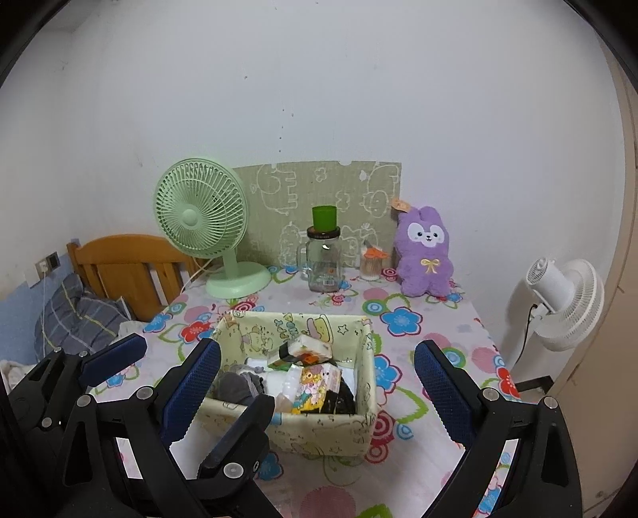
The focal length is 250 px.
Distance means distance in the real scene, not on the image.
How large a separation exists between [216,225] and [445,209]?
1.786 feet

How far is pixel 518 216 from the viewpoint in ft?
1.722

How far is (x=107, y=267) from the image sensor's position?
779 millimetres

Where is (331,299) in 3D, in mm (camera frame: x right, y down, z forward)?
(31, 56, 529)

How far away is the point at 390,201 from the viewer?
580 mm

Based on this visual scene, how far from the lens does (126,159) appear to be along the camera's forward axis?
591 millimetres

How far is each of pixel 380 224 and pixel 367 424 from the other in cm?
51.6

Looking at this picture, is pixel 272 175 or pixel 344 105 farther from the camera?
pixel 272 175

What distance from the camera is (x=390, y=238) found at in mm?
622

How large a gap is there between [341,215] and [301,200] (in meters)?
0.109

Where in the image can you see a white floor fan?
(566,297)

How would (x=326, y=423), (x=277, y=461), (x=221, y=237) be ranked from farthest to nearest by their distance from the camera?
(x=221, y=237) > (x=277, y=461) > (x=326, y=423)

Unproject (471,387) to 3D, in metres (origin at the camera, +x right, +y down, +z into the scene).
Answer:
(0.056, 0.041, 0.068)

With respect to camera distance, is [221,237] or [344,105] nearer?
[221,237]

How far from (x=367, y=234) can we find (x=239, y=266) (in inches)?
13.81

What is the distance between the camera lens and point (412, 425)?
0.811 feet

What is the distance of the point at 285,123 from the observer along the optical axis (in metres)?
0.524

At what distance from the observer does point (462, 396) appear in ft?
0.217

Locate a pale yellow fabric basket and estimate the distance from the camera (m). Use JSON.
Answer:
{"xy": [359, 428], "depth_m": 0.180}
